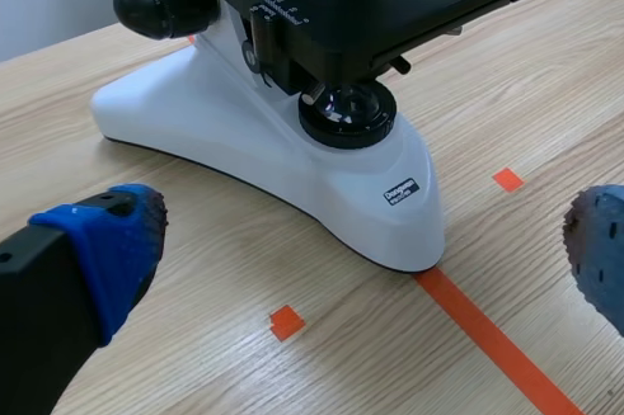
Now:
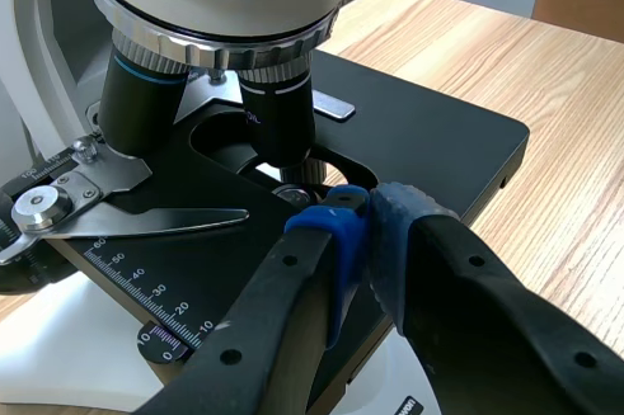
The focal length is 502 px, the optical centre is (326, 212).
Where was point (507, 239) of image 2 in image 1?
[530, 122]
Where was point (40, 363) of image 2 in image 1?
[146, 107]
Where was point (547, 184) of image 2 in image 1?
[580, 91]
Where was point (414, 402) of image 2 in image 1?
[413, 183]
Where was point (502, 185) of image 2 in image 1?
out of view
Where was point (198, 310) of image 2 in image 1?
[290, 2]
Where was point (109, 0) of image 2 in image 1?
out of view
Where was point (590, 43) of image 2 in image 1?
out of view
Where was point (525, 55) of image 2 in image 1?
out of view
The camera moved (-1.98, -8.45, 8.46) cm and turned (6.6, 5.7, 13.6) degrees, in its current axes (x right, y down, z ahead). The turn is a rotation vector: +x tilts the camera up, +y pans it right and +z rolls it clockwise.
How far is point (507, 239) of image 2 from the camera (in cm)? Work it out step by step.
Same point in image 1: (530, 122)
Lens distortion: small
Corrected for the turn = (530, 122) rotated by (-6.6, -5.7, -13.6) degrees = (453, 145)
Shift in y = 145 - 239 = -94 px
Pixels from centre = 145 - 212 = -67 px
Depth = (focal length · move down - pixels from centre · move ahead) / shift = (502 · (-8.45) - (-67) · 8.46) / (-94) = (-4241.9 - (-566.82)) / (-94) = -3675.08 / (-94) = 39.1 cm
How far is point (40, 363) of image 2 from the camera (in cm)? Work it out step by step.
Same point in image 1: (146, 107)
Lens distortion: small
Corrected for the turn = (146, 107) rotated by (-6.6, -5.7, -13.6) degrees = (77, 215)
Shift in y = 215 - 363 = -148 px
Pixels from centre = 215 - 212 = 3 px
Depth = (focal length · move down - pixels from centre · move ahead) / shift = (502 · (-8.45) - 3 · 8.46) / (-148) = (-4241.9 - 25.38) / (-148) = -4267.28 / (-148) = 28.8 cm
